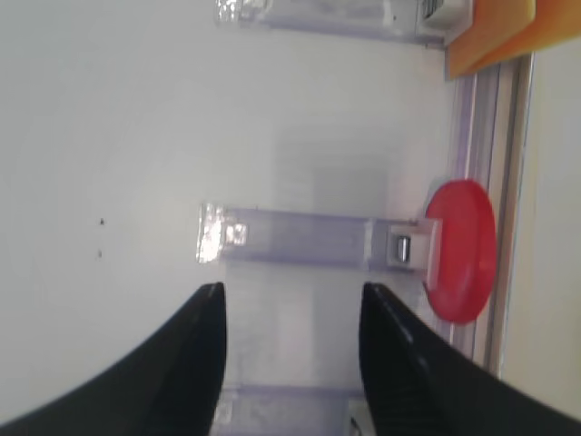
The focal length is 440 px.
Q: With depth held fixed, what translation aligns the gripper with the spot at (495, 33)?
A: 108 mm to the right and 65 mm up.
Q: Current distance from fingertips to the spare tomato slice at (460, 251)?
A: The fingertips are 148 mm from the spare tomato slice at (460, 251).
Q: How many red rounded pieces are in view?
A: There is one red rounded piece.
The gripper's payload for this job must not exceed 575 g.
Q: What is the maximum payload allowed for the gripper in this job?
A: The maximum payload allowed is 575 g.
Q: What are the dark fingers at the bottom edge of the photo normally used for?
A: Gripping and picking up objects
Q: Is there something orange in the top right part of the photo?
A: Yes, there is
